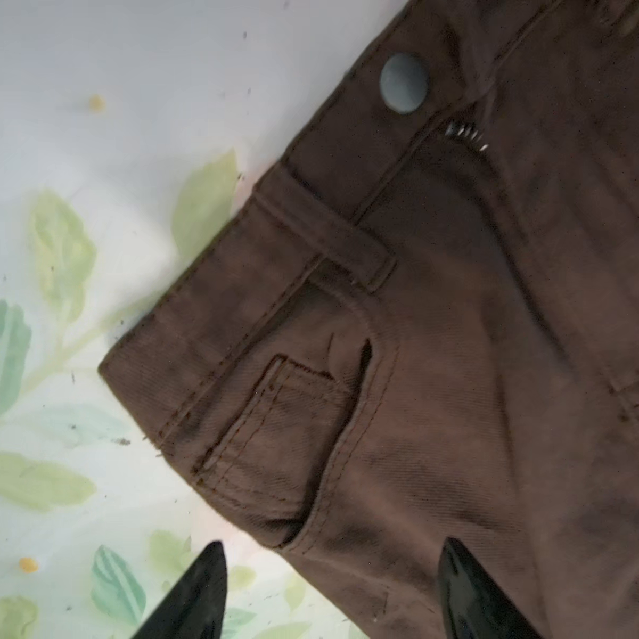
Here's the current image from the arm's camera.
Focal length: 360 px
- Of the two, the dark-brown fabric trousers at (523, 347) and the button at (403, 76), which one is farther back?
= dark-brown fabric trousers
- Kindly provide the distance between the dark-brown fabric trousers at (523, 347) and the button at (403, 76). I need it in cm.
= 10.7
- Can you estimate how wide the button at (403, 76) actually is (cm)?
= 1.7
